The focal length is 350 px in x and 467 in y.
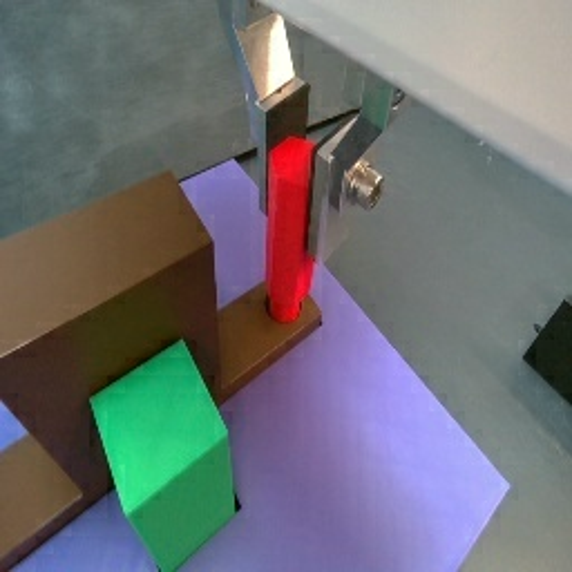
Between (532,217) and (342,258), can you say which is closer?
(342,258)

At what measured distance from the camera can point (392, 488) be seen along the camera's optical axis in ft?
0.48

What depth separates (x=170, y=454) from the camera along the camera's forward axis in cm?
9.5

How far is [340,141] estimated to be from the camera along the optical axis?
11.5cm

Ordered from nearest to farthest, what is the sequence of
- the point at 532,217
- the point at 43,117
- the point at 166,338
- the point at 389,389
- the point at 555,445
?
the point at 166,338 → the point at 389,389 → the point at 555,445 → the point at 43,117 → the point at 532,217

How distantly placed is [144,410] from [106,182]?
0.25 meters

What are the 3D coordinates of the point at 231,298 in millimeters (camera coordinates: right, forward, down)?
(-27, 198, 4)

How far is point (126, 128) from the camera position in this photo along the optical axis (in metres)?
0.31

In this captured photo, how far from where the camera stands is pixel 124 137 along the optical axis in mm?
309

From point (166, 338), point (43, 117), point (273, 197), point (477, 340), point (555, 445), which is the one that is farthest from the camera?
point (43, 117)

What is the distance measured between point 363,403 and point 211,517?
0.08 metres

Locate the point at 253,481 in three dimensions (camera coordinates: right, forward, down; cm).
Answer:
(-1.1, 14.6, 6.1)

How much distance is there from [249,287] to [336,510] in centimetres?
10.0

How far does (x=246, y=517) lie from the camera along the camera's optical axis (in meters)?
0.14

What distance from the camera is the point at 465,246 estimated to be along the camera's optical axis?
315 millimetres

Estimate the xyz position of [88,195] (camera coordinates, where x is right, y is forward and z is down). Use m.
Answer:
(-0.163, 0.297, -0.060)

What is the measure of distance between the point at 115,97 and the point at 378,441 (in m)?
0.30

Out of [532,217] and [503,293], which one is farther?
[532,217]

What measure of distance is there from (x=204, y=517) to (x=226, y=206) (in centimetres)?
15.8

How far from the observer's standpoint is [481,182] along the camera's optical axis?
1.218 ft

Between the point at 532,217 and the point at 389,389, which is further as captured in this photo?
the point at 532,217

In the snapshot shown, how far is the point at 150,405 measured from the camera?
0.10m

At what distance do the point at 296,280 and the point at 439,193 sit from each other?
25.9 centimetres
